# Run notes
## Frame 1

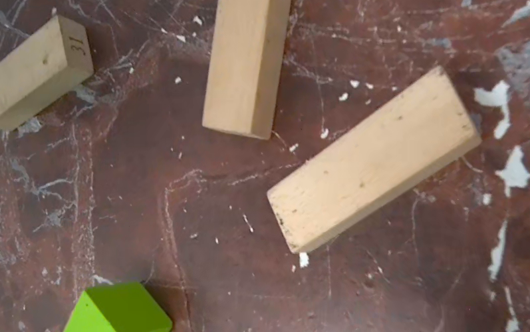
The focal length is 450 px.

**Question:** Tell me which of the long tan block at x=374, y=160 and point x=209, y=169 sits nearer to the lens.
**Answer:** The long tan block at x=374, y=160

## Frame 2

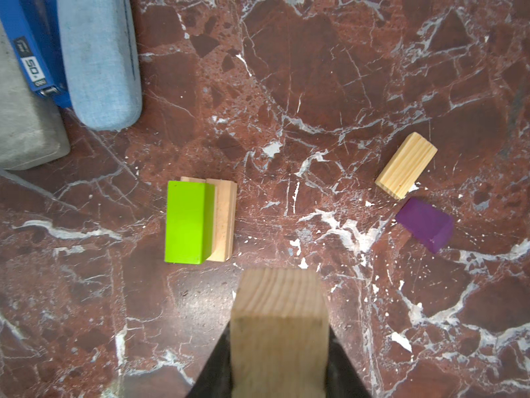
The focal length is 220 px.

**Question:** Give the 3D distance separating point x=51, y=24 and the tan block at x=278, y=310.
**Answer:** 13.6 inches

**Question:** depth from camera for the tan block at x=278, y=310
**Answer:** 2.6 inches

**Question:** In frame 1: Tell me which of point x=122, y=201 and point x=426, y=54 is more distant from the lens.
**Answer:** Point x=122, y=201

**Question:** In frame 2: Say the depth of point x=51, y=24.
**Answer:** 9.5 inches

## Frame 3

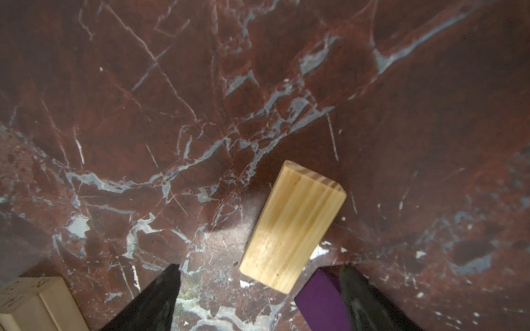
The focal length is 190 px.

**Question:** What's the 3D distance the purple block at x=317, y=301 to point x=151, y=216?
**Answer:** 4.3 inches

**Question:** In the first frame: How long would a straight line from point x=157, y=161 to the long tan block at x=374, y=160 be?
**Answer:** 4.6 inches

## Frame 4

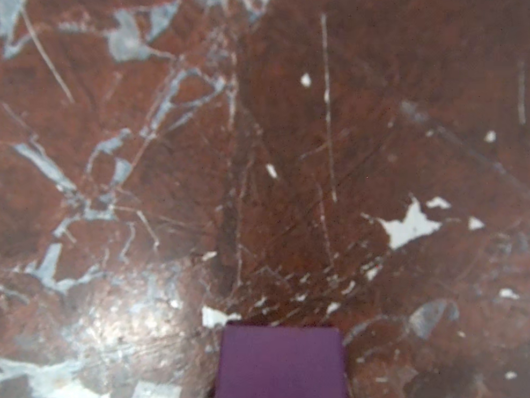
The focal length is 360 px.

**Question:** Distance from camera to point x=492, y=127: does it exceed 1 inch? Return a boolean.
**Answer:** True

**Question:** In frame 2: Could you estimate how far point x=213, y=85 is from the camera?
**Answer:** 9.9 inches

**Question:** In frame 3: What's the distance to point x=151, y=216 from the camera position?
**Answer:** 4.6 inches

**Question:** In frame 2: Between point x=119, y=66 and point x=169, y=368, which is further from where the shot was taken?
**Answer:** Point x=169, y=368

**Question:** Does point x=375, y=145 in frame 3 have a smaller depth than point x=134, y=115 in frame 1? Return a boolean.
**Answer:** True

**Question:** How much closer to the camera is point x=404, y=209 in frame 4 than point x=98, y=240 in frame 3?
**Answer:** 1.9 inches

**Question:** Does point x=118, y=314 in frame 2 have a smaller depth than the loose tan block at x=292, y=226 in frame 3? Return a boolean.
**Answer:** False

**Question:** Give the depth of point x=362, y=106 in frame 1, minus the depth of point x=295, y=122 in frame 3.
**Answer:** 3.2 inches

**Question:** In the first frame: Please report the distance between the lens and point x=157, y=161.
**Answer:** 9.0 inches

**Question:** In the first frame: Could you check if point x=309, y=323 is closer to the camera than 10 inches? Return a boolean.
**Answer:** True

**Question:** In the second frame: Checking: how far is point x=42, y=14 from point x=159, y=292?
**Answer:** 11.4 inches

